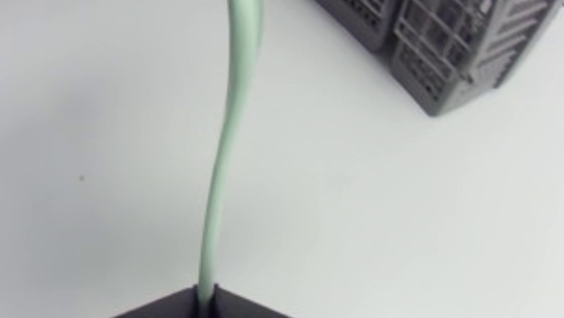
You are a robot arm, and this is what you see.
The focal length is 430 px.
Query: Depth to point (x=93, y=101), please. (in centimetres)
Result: about 26.7 centimetres
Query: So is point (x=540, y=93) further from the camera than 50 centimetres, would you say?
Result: no
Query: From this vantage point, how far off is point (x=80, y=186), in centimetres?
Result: about 23.9 centimetres
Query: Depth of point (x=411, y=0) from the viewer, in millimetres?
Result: about 228 millimetres
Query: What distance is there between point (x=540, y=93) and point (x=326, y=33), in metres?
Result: about 0.178 metres
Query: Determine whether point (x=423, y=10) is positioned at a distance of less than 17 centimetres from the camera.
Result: no
